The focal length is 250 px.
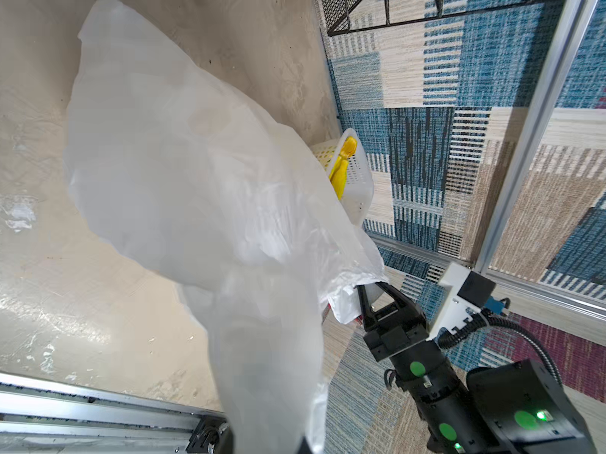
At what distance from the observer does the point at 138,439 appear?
16.15 inches

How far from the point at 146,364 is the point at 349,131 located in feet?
1.795

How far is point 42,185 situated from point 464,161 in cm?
80.1

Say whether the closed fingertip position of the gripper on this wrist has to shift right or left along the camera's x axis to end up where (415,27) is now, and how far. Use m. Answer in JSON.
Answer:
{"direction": "right", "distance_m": 0.219}

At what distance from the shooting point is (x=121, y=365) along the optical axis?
35.6cm

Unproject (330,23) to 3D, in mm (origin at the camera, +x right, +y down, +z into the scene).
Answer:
(45, -323, 431)

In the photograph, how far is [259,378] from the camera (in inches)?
3.17

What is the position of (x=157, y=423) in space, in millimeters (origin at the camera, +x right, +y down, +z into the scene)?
(-268, 339, 442)

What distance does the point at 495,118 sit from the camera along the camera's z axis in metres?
0.563

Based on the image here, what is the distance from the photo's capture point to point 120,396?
366mm

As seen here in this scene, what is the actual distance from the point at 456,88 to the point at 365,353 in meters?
0.772

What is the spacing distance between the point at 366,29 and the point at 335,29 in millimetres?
132

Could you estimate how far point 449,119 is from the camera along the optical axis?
1.994 ft

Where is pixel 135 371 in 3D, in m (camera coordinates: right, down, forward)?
(-0.269, 0.217, 0.378)

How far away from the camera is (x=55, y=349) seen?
280 mm

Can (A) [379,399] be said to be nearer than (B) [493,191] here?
No

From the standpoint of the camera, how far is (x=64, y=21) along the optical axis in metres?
0.218

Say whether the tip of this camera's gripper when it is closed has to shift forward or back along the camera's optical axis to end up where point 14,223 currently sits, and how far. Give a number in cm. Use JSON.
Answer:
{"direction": "forward", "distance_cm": 12.7}

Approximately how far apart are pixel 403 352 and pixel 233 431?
300 mm

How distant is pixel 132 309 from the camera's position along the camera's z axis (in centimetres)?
35.0

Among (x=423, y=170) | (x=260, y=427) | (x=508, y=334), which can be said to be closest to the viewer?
(x=260, y=427)

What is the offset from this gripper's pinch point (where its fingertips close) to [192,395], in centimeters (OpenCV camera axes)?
(-21.3, 27.3, 40.3)

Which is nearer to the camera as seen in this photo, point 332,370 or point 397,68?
point 397,68

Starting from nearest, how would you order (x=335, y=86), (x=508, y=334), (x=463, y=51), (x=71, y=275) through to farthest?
1. (x=71, y=275)
2. (x=463, y=51)
3. (x=335, y=86)
4. (x=508, y=334)

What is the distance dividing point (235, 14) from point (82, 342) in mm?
491

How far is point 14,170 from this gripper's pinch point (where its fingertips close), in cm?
31.4

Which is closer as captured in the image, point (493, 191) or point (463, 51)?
point (463, 51)
